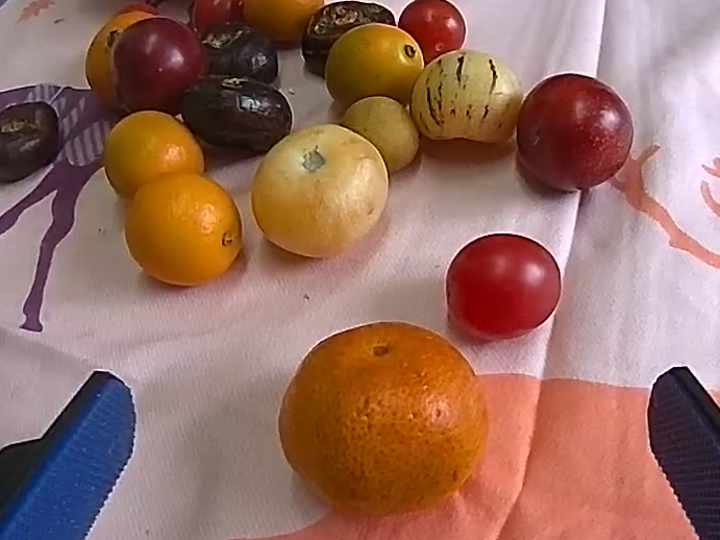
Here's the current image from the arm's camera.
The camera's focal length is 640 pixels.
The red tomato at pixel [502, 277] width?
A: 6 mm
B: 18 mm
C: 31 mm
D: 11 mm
C: 31 mm
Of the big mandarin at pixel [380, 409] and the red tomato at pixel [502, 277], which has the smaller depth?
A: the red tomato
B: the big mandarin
B: the big mandarin
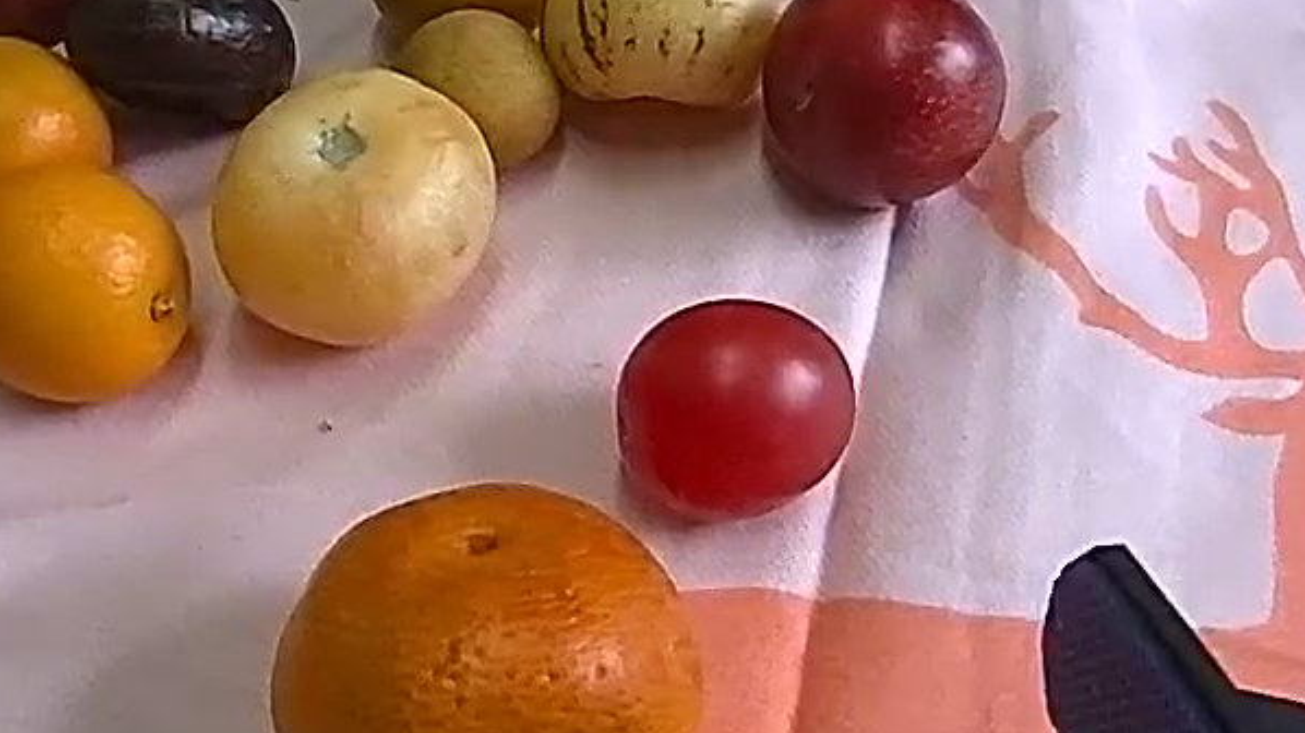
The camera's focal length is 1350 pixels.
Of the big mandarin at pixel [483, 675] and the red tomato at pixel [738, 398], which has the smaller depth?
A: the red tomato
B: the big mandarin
B: the big mandarin
